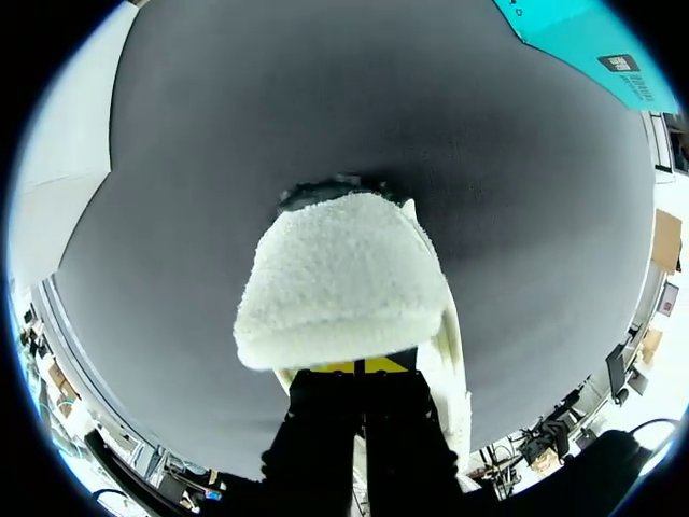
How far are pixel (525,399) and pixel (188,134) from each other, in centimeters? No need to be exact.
55 centimeters
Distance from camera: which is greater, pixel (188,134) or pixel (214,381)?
pixel (214,381)
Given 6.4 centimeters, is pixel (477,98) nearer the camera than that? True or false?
false
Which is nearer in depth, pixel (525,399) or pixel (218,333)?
pixel (218,333)
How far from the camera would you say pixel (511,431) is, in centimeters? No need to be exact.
32 centimeters
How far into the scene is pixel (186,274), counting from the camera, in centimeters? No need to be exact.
14 centimeters
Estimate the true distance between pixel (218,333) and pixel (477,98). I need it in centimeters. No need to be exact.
28 centimeters
